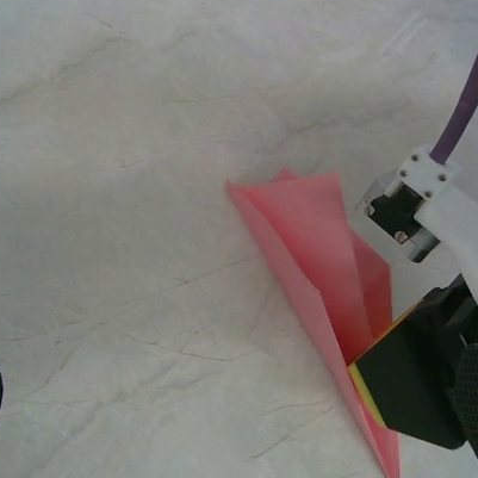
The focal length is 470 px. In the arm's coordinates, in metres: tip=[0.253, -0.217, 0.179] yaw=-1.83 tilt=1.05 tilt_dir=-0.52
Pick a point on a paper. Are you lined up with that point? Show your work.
Paper: pixel (331, 275)
Going straight down, the gripper lands at: (83, 428)
Gap right in the image ≈ 0.148 m
Gap up in the image ≈ 0.095 m
Image right, in the arm's axes = (cos(yaw), sin(yaw)) = (cos(-1.83), sin(-1.83)) = (-0.256, -0.967)
Image up, in the arm's axes = (-sin(yaw), cos(yaw)) = (0.967, -0.256)
Move = gap right × image right + gap up × image up = 0.148 × (-0.256, -0.967) + 0.095 × (0.967, -0.256) = (0.054, -0.167) m
Goal = tip + move = (0.253, -0.217) + (0.054, -0.167) = (0.307, -0.384) m
Distance to move = √(0.054² + (-0.167)²) = 0.176 m
Lined up (within 0.02 m)? 0.176 ≥ 0.02, so no
